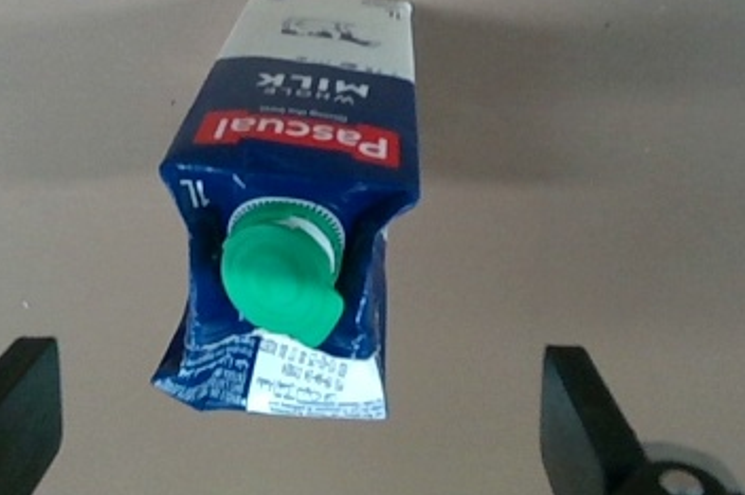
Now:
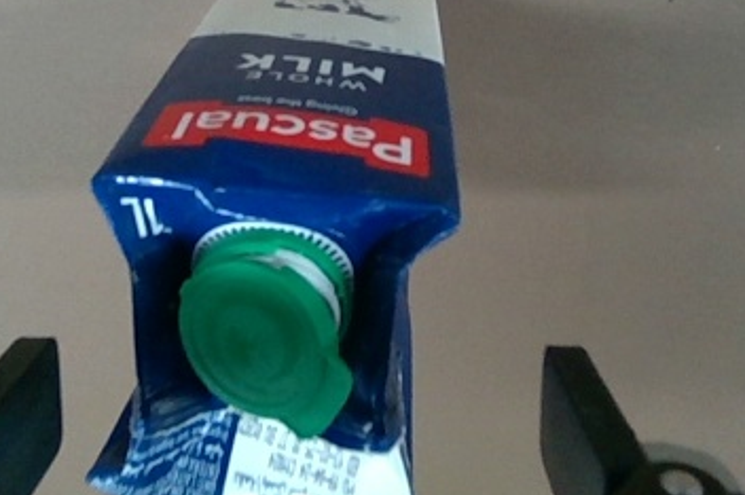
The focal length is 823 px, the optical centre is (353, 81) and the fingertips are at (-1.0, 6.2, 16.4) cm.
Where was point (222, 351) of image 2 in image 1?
[251, 287]
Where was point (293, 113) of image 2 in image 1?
[300, 120]
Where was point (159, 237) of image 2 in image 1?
[207, 208]
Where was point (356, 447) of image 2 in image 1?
[345, 356]
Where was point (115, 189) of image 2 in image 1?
[177, 173]
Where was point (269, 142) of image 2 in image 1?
[284, 142]
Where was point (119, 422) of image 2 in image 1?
[178, 340]
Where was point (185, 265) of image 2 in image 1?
[224, 228]
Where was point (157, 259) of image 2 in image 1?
[205, 223]
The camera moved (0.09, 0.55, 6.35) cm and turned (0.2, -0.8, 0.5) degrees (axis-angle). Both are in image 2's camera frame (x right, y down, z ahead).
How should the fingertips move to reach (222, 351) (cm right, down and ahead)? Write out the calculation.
Same point in image 1: (251, 287)
Lens distortion: small
Corrected for the turn = (251, 287) rotated by (-0.2, 0.8, -0.5) degrees = (264, 291)
Parallax in y = 291 − 351 = -60 px
Pixels from centre = 291 − 81 = 210 px
Depth = (focal length × move down − pixels from centre × move ahead) / parallax = (823 × 0.55 − 210 × 6.35) / (-60) = (452.65 − 1333.5) / (-60) = -880.85 / (-60) = 14.7 cm
Right of the camera = (x − centre x) × depth / focal length = (222 − 353) × 14.7 / 823 = -2.3 cm
Down from the camera = (y − centre y) × depth / focal length = (351 − 81) × 14.7 / 823 = 4.8 cm
From the fingertips = (right, down, depth) − fingertips = (-2.3, 4.8, 14.7) − (-1.0, 6.2, 16.4) = (-1.3, -1.4, -1.7) cm
Would closing now pinch that exact spot? maybe
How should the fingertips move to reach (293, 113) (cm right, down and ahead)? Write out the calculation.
Same point in image 1: (300, 120)
Lens distortion: small
Corrected for the turn = (300, 120) rotated by (-0.2, 0.8, -0.5) degrees = (312, 123)
Parallax in x = 312 − 293 = 19 px
Pixels from centre = 312 − 353 = -41 px
Depth = (focal length × move right − pixels from centre × move ahead) / parallax = (823 × 0.09 − (-41) × 6.35) / 19 = (74.07 − (-260.35)) / 19 = 334.42 / 19 = 17.6 cm
Right of the camera = (x − centre x) × depth / focal length = (293 − 353) × 17.6 / 823 = -1.3 cm
Down from the camera = (y − centre y) × depth / focal length = (113 − 81) × 17.6 / 823 = 0.7 cm
From the fingertips = (right, down, depth) − fingertips = (-1.3, 0.7, 17.6) − (-1.0, 6.2, 16.4) = (-0.3, -5.5, 1.2) cm
Would closing now pinch that exact spot? no
